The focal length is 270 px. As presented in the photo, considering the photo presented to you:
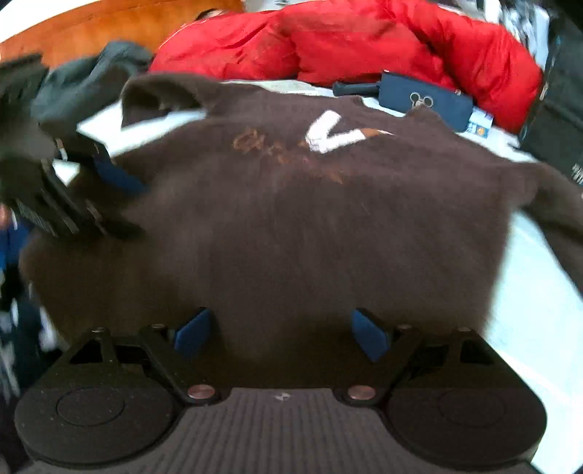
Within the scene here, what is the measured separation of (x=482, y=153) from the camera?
10.83 inches

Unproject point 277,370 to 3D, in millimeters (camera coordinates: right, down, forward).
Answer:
(-3, 58, 123)

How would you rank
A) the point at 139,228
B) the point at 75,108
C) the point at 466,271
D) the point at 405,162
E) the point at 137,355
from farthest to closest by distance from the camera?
the point at 75,108 > the point at 405,162 > the point at 139,228 > the point at 466,271 > the point at 137,355

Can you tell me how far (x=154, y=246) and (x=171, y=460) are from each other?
0.177m

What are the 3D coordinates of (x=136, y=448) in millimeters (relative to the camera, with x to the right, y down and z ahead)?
(-26, 35, 34)

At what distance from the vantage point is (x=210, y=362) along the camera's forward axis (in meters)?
0.123

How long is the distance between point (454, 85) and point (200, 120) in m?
0.597

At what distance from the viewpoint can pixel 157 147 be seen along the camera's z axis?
0.303 metres

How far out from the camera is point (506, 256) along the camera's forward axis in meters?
0.156

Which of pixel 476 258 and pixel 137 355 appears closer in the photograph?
pixel 137 355

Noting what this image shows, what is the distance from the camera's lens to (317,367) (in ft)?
0.393

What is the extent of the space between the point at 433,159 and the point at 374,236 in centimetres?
16.1

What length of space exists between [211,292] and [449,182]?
0.236 metres

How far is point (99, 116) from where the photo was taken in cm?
56.3

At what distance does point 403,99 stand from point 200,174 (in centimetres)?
43.5

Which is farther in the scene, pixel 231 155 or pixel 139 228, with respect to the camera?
pixel 231 155

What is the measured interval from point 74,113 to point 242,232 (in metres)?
0.741

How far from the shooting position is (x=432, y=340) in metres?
0.079

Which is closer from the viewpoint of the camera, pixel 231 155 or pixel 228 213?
pixel 228 213

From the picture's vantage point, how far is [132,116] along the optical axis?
44.1cm

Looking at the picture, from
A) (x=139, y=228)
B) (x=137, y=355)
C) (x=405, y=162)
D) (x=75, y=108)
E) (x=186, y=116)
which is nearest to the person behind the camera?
(x=137, y=355)

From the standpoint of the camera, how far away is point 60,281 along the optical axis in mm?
165

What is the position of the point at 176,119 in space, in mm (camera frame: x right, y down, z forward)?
(-200, -245, 434)
